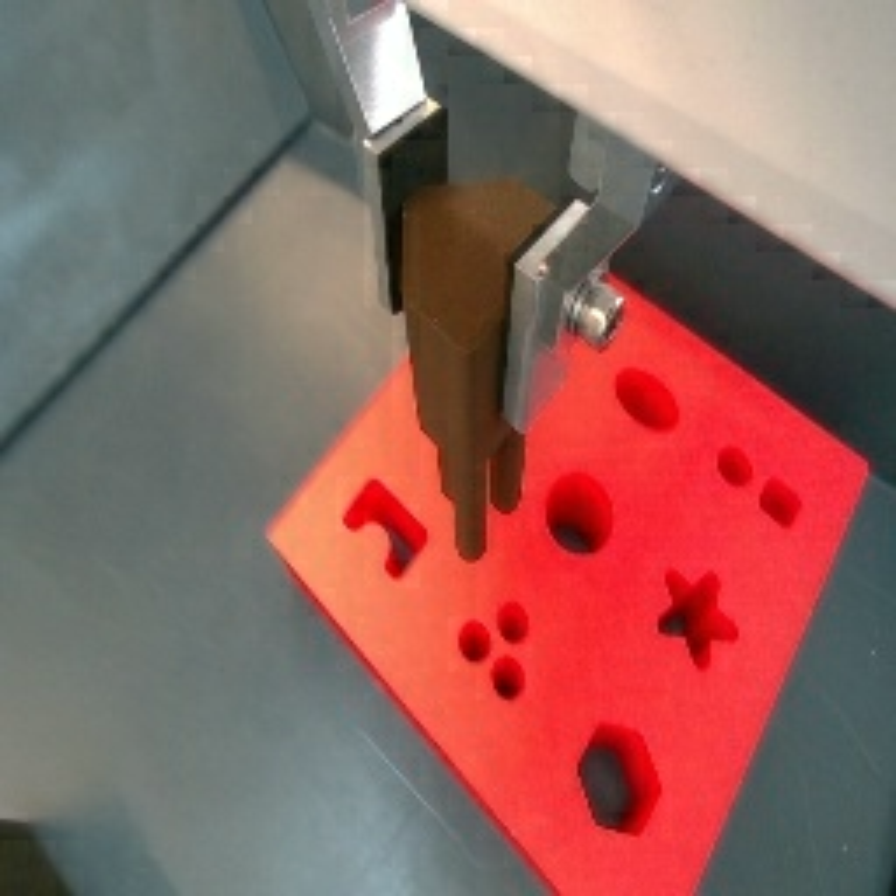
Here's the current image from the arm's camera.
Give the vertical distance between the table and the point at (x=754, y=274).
6.2 centimeters
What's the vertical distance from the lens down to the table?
31.2 centimeters
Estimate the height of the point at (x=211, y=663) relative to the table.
0.0 centimeters
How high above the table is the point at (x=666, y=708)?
4.9 centimeters
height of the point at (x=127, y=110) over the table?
6.1 centimeters
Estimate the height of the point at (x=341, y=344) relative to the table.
0.0 centimeters
